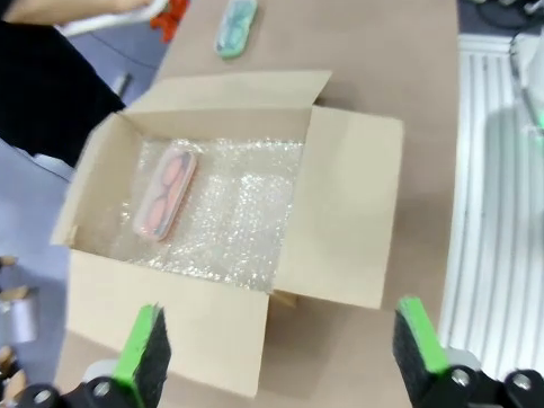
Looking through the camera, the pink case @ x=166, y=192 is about 648 mm away.
